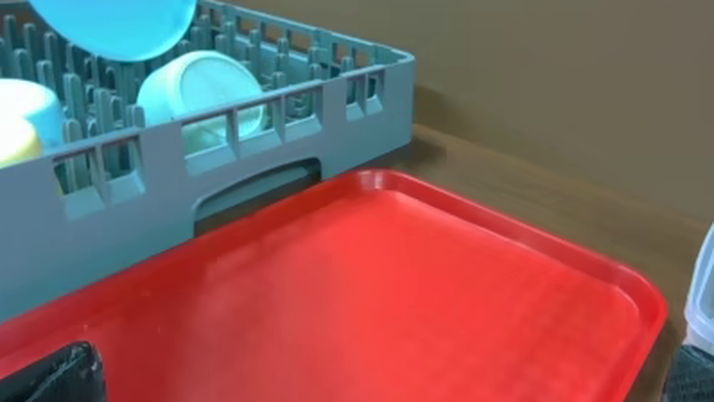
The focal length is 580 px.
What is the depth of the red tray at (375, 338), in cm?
36.3
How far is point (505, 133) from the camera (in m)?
0.681
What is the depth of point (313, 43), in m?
0.734
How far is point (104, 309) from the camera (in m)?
0.375
